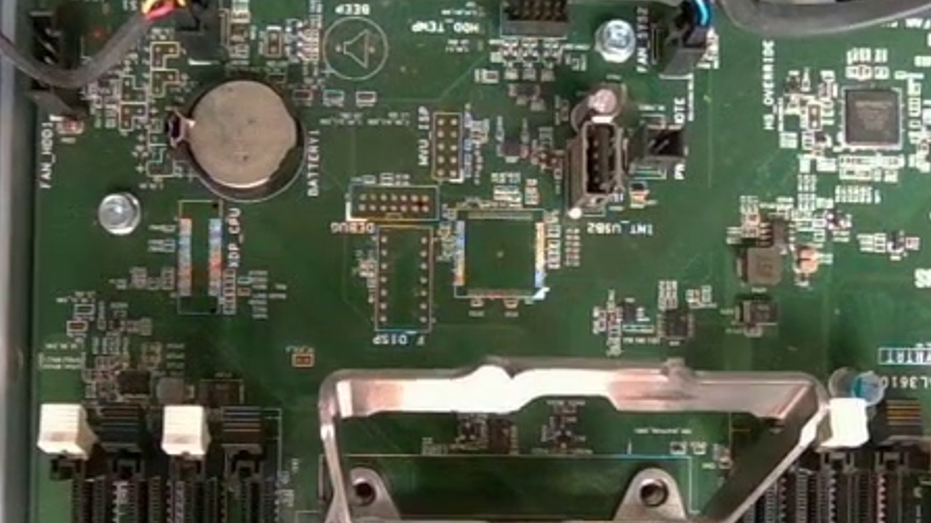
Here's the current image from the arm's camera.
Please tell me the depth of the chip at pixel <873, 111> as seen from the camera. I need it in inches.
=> 6.4 in.
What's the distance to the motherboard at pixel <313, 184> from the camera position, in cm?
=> 15.8 cm.
